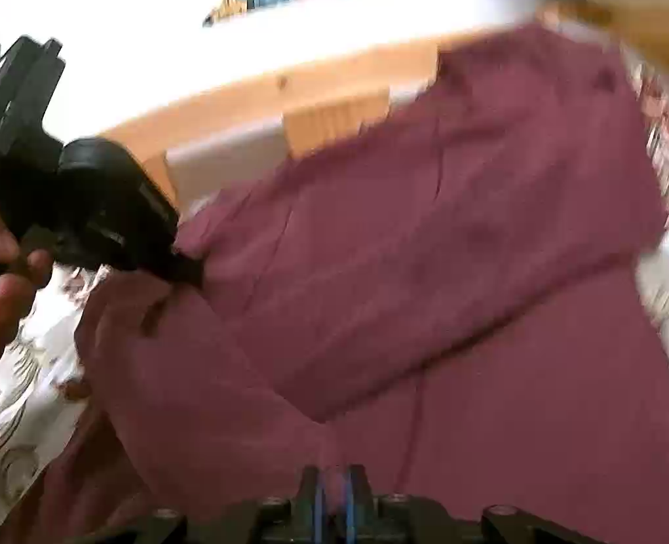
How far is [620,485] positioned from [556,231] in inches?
5.71

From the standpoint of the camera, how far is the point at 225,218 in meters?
0.432

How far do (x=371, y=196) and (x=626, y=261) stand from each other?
0.623ft

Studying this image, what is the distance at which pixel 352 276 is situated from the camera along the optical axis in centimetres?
29.0

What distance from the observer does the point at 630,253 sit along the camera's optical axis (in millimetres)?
219

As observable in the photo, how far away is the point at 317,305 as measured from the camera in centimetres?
27.8

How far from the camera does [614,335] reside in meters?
0.179

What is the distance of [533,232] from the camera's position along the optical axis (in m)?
0.246

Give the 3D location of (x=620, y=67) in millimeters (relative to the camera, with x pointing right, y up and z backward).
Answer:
(190, 148, -269)

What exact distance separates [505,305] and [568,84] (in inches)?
7.62

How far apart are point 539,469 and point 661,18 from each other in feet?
1.465

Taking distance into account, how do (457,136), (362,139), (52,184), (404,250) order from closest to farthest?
(52,184)
(404,250)
(457,136)
(362,139)

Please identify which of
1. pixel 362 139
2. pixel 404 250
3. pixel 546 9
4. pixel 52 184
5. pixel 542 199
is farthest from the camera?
pixel 546 9

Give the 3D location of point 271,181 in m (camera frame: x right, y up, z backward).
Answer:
(-0.056, 0.083, -0.436)

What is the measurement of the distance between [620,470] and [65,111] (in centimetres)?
69.0

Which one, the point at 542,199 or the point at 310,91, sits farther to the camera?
the point at 310,91

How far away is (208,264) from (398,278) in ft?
0.541

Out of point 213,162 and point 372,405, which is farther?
point 213,162

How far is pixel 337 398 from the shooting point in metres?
0.224

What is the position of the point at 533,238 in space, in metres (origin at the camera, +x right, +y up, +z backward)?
(0.105, 0.021, -0.244)

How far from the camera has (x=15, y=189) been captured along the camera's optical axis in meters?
0.202

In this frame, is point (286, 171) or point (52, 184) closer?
point (52, 184)

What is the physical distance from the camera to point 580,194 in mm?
247
